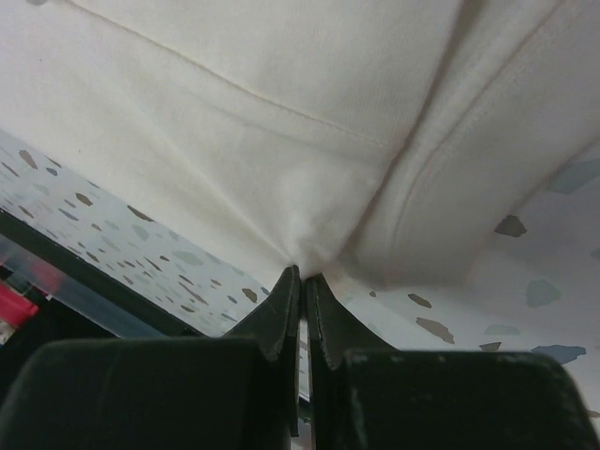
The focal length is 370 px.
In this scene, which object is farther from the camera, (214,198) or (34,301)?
(34,301)

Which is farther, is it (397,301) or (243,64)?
(397,301)

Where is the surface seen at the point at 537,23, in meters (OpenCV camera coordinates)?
(0.040, -0.036, 0.063)

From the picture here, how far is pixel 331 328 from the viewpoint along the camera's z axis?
0.087 meters

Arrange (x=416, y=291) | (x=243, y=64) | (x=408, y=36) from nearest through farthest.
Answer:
1. (x=408, y=36)
2. (x=243, y=64)
3. (x=416, y=291)

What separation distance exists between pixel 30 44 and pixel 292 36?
4.76 inches

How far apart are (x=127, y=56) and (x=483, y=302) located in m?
0.148

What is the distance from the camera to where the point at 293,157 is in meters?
0.116

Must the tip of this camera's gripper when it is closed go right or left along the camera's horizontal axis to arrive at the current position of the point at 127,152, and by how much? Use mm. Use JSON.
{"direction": "left", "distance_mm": 80}

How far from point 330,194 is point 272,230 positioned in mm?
39

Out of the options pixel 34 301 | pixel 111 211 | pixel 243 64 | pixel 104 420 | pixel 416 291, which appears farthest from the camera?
pixel 34 301

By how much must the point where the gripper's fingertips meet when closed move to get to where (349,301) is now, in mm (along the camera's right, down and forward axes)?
(21, 16, 27)

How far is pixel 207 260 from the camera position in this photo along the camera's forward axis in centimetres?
22.2

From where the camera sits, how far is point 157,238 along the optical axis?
0.234 metres

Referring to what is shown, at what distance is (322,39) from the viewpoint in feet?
0.273

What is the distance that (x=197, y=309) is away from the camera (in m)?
0.334

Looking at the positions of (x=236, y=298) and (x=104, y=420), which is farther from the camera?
(x=236, y=298)

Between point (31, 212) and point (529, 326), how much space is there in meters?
0.396

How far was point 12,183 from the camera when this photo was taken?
288 mm

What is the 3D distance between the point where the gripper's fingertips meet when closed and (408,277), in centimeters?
4.1

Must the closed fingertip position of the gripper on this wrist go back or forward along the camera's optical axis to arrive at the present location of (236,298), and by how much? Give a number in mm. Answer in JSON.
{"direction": "forward", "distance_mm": 104}

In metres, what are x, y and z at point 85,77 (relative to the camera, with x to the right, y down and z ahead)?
(-0.086, -0.060, 0.141)

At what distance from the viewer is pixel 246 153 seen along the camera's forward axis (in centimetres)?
12.5

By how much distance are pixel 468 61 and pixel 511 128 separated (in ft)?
0.057

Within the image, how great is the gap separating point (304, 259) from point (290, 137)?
0.049m

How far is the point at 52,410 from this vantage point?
3.0cm

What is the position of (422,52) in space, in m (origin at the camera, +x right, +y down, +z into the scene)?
(0.024, -0.037, 0.075)
